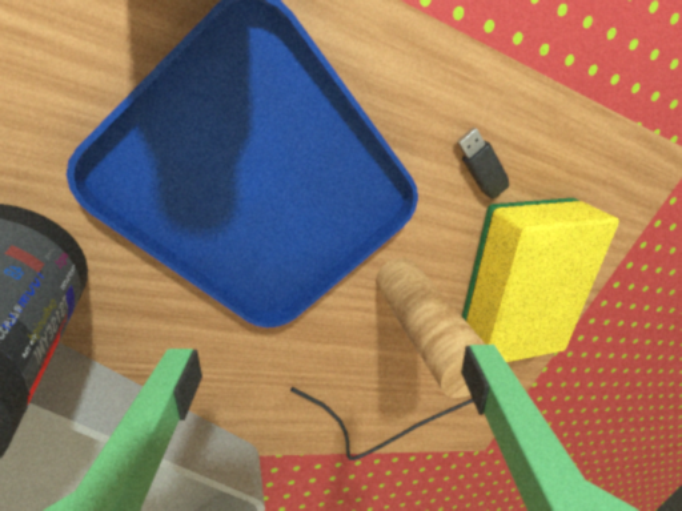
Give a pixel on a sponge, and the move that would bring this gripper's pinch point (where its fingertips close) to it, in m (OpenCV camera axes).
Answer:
(534,273), offset (0.121, -0.019, 0.130)

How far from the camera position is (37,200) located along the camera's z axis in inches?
7.16

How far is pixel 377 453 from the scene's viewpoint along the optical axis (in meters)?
0.356

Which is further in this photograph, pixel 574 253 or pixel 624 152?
pixel 624 152

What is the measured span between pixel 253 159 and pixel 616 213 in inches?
10.34

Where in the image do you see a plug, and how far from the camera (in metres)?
(482, 164), 0.226 metres

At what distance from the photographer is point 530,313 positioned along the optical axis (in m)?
0.260

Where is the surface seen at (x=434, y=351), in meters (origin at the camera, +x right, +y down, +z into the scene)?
(0.045, 0.047, 0.192)

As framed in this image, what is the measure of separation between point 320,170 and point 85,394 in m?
0.172

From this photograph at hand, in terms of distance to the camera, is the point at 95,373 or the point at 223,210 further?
the point at 95,373

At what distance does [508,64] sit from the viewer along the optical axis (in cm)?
21.2

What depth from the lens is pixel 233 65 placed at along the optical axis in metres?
0.175

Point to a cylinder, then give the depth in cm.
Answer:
(428, 322), 20.4 cm

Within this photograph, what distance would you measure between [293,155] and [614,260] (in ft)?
0.897

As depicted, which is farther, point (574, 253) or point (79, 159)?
point (574, 253)

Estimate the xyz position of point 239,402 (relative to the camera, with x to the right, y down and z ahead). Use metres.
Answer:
(-0.072, 0.103, 0.279)

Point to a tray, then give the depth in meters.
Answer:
(247,167), 0.198 meters

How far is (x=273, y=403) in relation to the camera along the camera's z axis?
28.9 centimetres

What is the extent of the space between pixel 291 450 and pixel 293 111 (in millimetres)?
262

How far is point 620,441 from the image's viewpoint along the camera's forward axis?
0.488 metres

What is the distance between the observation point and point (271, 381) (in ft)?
0.910
